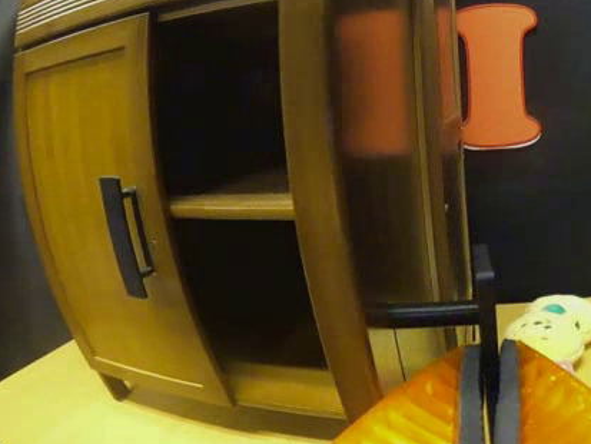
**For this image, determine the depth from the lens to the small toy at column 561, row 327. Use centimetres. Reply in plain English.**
Around 62.8 centimetres.

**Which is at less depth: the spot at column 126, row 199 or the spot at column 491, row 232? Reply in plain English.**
The spot at column 126, row 199 is nearer.

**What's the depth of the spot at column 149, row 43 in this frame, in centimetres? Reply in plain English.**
Estimated at 44.3 centimetres.

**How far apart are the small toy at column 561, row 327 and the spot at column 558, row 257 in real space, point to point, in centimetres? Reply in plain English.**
approx 31.9 centimetres

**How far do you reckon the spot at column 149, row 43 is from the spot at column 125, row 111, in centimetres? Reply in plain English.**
The distance is about 8.4 centimetres.

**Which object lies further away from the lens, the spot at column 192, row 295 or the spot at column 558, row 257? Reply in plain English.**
That's the spot at column 558, row 257.

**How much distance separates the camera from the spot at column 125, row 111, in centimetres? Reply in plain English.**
The spot at column 125, row 111 sits about 47.2 centimetres away.

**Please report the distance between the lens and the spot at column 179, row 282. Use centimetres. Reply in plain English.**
Estimated at 52.4 centimetres.

